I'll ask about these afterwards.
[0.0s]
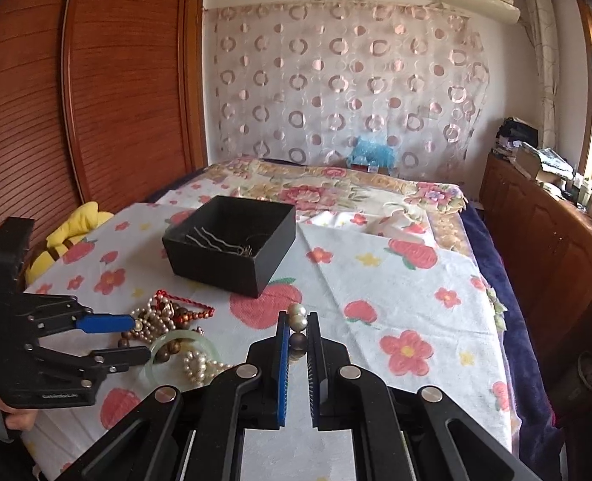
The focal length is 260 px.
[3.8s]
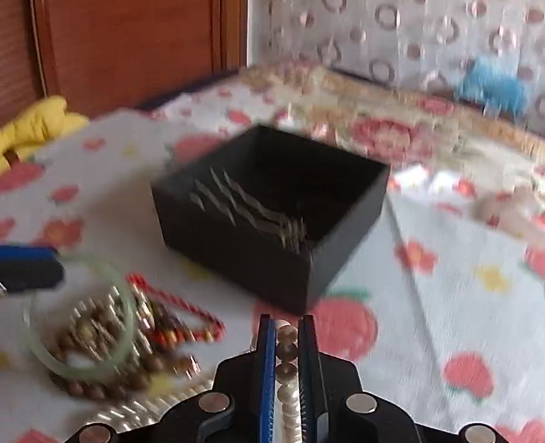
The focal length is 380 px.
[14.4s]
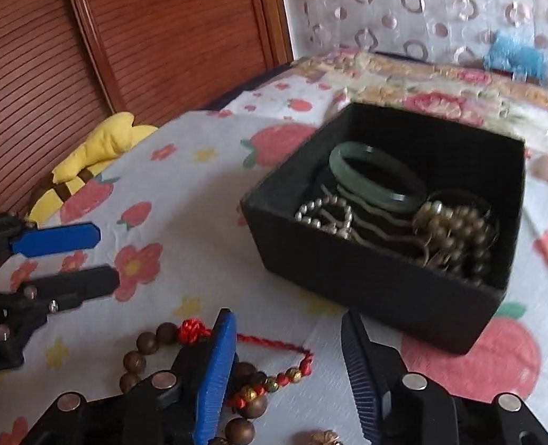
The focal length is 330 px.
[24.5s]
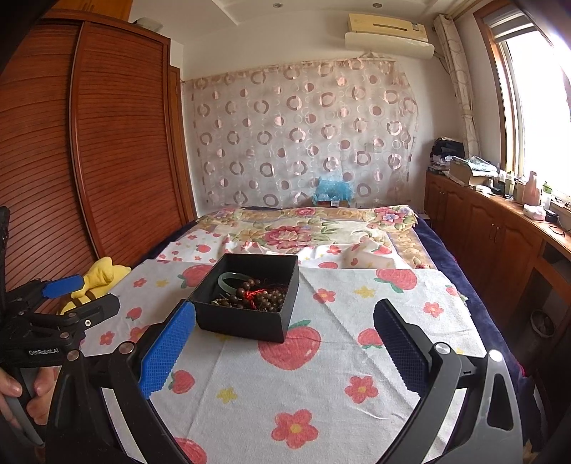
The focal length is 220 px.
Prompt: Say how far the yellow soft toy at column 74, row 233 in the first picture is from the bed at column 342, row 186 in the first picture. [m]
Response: 1.16

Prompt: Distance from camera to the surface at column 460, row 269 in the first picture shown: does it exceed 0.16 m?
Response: yes

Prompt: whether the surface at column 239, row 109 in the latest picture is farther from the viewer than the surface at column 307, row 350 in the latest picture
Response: yes

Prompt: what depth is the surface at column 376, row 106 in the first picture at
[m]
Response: 1.80

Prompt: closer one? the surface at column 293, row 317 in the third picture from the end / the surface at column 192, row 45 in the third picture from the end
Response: surface at column 293, row 317 in the third picture from the end

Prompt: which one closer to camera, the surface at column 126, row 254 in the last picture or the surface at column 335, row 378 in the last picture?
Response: surface at column 335, row 378 in the last picture

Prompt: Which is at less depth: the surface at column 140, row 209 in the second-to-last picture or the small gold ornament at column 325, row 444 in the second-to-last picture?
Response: small gold ornament at column 325, row 444 in the second-to-last picture

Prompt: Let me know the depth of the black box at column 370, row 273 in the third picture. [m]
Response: 0.13

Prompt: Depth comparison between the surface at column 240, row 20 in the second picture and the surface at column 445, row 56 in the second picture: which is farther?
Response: surface at column 240, row 20 in the second picture

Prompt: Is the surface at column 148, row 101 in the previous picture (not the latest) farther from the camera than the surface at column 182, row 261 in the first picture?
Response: yes

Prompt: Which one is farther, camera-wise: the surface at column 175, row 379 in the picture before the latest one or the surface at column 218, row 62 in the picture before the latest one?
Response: surface at column 218, row 62 in the picture before the latest one

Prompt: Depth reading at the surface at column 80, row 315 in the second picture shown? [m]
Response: 0.22

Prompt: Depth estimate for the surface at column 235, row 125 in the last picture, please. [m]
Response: 1.95

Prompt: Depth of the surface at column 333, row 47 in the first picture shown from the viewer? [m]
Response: 1.61

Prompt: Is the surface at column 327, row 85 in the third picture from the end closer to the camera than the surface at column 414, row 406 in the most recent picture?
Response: no

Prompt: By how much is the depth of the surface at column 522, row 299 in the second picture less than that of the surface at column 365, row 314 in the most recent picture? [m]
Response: 0.04

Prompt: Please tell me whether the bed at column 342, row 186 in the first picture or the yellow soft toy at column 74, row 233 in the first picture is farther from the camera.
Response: bed

